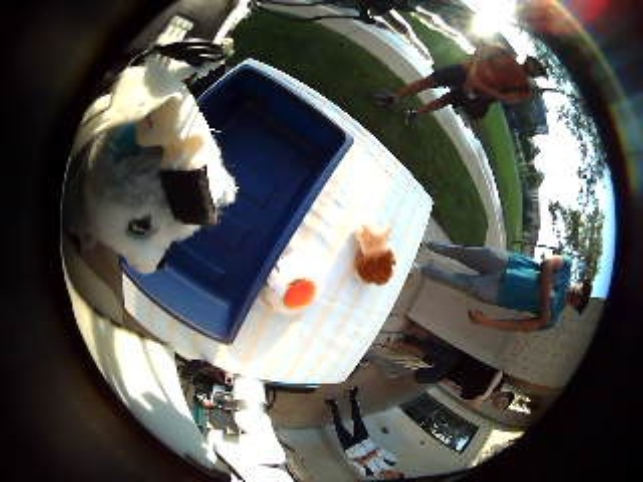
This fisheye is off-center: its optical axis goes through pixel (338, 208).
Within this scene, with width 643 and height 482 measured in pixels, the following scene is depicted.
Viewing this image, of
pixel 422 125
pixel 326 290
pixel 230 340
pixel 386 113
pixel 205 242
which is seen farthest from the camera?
pixel 422 125

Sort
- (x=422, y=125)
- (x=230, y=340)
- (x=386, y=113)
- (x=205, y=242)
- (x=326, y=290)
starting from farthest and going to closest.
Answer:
(x=422, y=125), (x=386, y=113), (x=326, y=290), (x=205, y=242), (x=230, y=340)

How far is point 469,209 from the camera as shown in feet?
6.904

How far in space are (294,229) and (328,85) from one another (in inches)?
58.79

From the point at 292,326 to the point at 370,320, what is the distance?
0.740ft

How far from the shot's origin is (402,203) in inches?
16.17

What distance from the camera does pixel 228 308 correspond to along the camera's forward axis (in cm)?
22.4

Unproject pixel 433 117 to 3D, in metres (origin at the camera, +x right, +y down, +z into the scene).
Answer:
(1.345, -1.459, 1.598)

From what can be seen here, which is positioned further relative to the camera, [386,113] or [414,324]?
[414,324]

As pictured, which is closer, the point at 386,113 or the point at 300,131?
the point at 300,131

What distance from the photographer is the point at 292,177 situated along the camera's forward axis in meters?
0.281

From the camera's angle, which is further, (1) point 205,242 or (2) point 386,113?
(2) point 386,113

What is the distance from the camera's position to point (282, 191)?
0.902 ft

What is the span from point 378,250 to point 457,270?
178.4 centimetres

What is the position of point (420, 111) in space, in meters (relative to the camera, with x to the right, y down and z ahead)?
(0.940, -1.232, 1.295)

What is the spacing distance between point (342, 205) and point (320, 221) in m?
0.062

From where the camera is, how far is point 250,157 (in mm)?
246

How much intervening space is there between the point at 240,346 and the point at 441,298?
189.0 cm

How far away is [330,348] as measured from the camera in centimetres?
33.6

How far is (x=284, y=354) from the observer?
0.932ft

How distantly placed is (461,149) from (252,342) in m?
3.225

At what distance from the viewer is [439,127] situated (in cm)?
165.6

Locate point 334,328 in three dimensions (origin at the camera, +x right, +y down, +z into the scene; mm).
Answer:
(-5, 272, 338)
